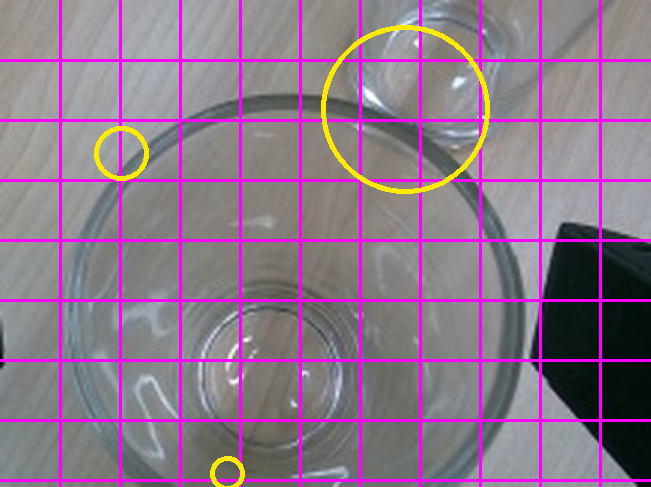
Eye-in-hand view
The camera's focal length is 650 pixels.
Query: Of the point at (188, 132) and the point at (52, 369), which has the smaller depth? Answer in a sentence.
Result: Measured from the camera, the closer of the point at (188, 132) and the point at (52, 369) is the point at (188, 132).
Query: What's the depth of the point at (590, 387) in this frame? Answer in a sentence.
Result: From the lens, the point at (590, 387) is about 9.9 cm away.
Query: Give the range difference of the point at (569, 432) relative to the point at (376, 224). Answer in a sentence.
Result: Relative to the point at (376, 224), the point at (569, 432) is further back by 7.2 cm.
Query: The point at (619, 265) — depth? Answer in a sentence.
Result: The camera is separated from the point at (619, 265) by 9.1 cm.
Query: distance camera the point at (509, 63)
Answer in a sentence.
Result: From the lens, the point at (509, 63) is about 17.7 cm away.
